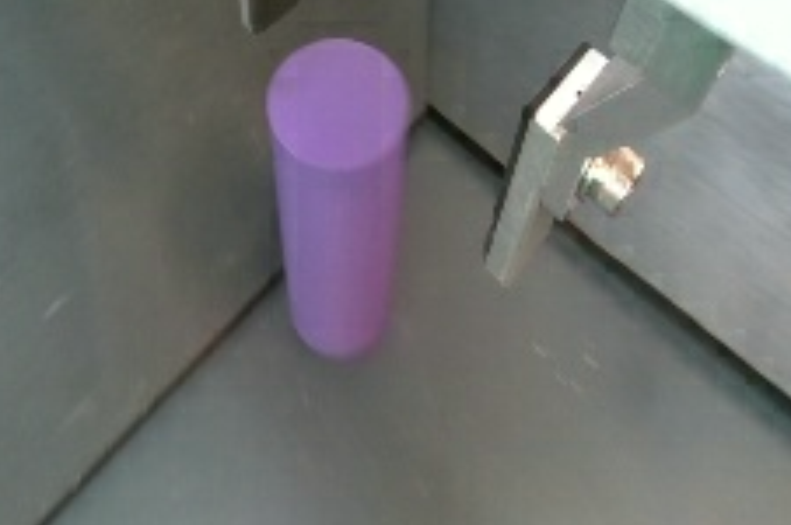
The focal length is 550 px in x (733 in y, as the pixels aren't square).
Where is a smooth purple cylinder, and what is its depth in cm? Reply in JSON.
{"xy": [341, 110], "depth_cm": 19.3}
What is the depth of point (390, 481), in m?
0.234
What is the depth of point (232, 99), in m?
0.256
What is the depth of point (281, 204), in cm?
21.3
